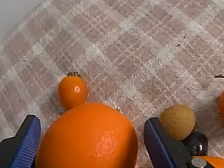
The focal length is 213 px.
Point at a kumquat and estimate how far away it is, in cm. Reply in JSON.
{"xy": [73, 90], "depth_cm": 17.0}
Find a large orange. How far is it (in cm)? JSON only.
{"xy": [84, 155], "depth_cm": 10.8}
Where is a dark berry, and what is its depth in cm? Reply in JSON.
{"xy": [196, 142], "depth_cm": 12.8}
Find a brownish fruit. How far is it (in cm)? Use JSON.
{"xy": [177, 124], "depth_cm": 13.6}
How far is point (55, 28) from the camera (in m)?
0.218
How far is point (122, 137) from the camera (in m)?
0.116
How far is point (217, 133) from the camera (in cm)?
13.8
